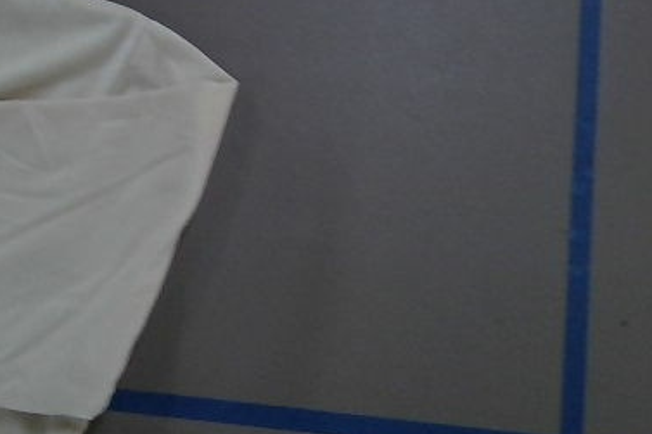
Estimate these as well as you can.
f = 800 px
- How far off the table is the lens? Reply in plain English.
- The camera is 362mm above the table.
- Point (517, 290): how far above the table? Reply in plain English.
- Relative to the table, the height of point (517, 290) is 0mm.
